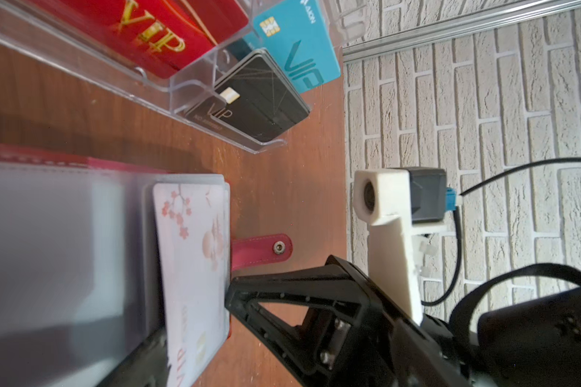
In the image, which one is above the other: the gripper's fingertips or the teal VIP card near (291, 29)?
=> the teal VIP card near (291, 29)
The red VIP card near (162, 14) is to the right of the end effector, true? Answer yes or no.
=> no
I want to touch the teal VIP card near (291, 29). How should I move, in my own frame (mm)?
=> 8 right / 104 up / 101 forward
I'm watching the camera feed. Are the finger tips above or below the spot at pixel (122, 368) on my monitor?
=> above
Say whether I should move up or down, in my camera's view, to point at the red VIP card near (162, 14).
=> up
